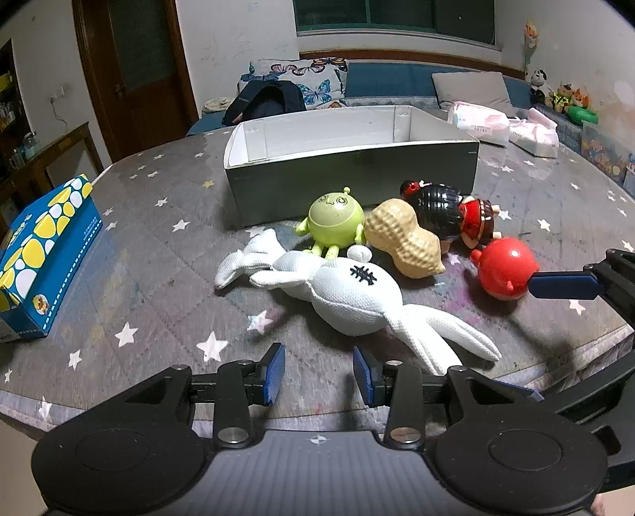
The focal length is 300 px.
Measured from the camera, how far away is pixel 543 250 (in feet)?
0.81

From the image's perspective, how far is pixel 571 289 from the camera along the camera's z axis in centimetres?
14.0

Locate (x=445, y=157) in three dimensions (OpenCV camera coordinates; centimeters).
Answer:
(13.9, -13.4, 28.5)

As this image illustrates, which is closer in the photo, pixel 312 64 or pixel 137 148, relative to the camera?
pixel 312 64

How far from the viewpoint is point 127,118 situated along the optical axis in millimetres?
1874

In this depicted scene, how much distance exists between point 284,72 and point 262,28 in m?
0.52

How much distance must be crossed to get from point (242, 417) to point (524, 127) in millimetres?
677

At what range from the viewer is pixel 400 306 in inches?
6.73

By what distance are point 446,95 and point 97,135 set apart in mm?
2725

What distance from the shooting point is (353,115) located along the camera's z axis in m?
0.41

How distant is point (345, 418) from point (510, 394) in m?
0.11

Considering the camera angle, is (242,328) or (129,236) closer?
(242,328)

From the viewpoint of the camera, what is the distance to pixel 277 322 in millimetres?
220

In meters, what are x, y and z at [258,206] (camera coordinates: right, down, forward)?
(-0.062, -0.075, 0.293)

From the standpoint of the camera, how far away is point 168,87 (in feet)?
5.83

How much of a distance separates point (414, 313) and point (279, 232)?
0.18 m

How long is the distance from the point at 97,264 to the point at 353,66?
1.96 meters

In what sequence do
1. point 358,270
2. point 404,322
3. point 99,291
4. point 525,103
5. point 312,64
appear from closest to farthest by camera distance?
1. point 404,322
2. point 358,270
3. point 99,291
4. point 312,64
5. point 525,103

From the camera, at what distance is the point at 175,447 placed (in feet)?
0.17

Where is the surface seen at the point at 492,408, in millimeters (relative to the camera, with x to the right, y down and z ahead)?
(46, 34, 63)

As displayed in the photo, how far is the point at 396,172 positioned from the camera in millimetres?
289

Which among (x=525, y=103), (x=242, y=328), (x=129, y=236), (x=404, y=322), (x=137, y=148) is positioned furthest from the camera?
(x=137, y=148)
